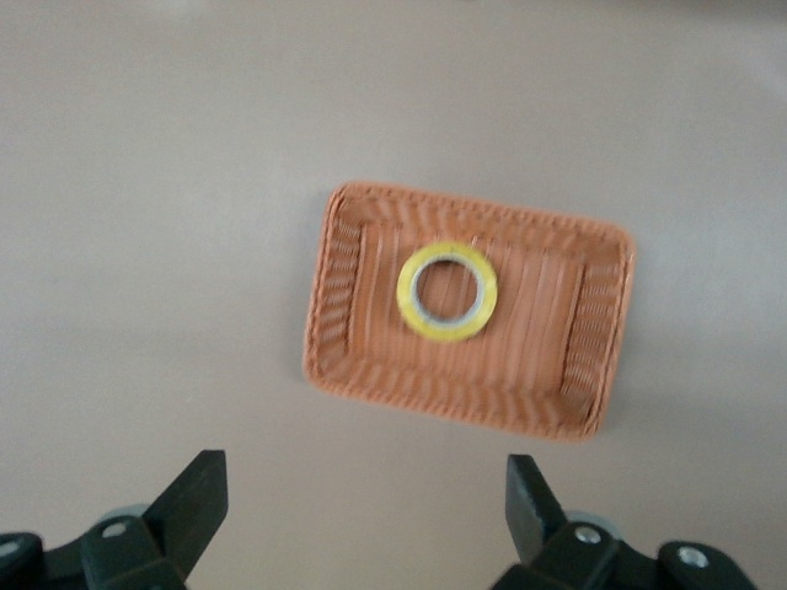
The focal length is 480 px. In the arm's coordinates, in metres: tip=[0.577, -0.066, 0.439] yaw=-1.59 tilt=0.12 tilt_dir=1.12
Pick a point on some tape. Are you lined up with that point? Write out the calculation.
Tape: pixel (435, 328)
Going straight down, the gripper lands at: (427, 335)
Offset right in the picture ≈ 0.013 m
Offset up in the picture ≈ 0.013 m
Picture right, in the arm's axes = (cos(yaw), sin(yaw)) = (cos(-1.59), sin(-1.59)) = (-0.019, -1.000)
Picture up, in the arm's axes = (-sin(yaw), cos(yaw)) = (1.000, -0.019)
Move = offset right * picture right + offset up * picture up = 0.013 * (-0.019, -1.000) + 0.013 * (1.000, -0.019) = (0.013, -0.013) m
Target = tip + move = (0.577, -0.066) + (0.013, -0.013) = (0.590, -0.079) m
Length of the move = sqrt(0.013^2 + (-0.013)^2) = 0.018 m
Lined up (within 0.02 m)? 0.018 < 0.02, so yes
